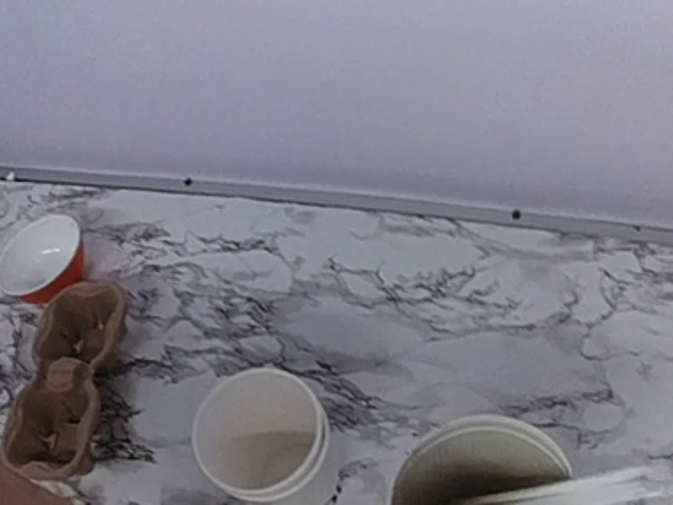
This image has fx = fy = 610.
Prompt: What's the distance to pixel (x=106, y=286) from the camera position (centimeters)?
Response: 59.5 cm

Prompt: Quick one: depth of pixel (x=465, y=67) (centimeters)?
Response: 52.5 cm

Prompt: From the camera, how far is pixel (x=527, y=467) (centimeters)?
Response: 34.2 cm

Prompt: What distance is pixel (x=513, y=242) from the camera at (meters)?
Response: 0.591 m

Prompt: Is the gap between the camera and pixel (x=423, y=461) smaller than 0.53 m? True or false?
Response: true

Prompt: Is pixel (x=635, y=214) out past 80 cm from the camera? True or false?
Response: false

